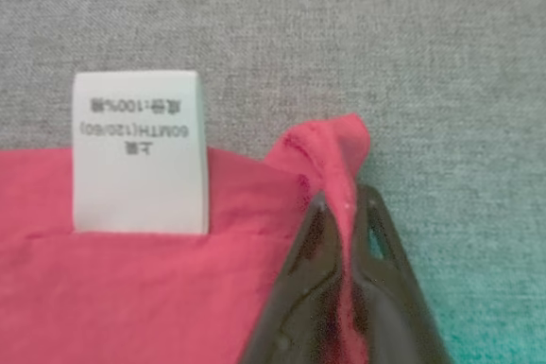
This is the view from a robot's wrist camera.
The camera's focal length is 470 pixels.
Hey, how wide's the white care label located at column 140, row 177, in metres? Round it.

Approx. 0.03 metres.

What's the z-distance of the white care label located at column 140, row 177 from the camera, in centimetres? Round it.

Approx. 9 centimetres.

